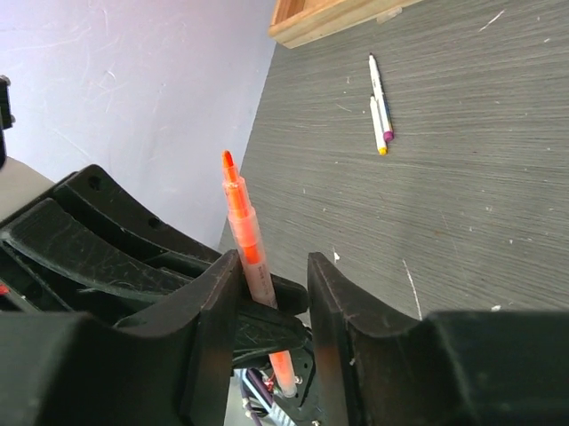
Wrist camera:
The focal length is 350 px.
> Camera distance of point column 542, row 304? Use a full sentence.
Judging by eye, point column 542, row 304 is 258 mm from the camera.
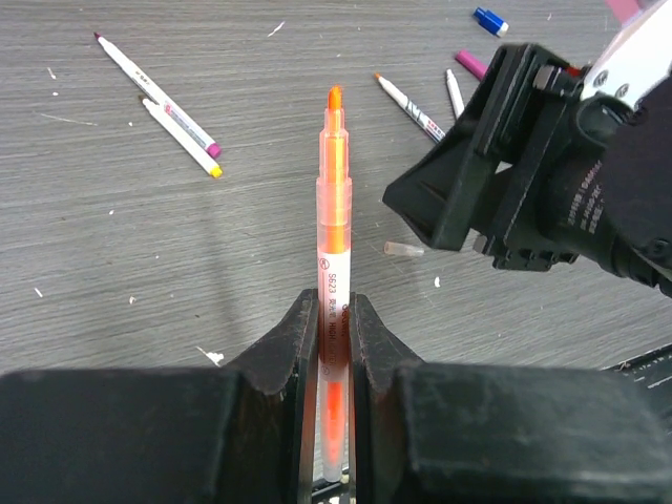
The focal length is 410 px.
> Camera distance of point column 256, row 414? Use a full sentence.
Judging by eye, point column 256, row 414 is 46 mm from the camera.
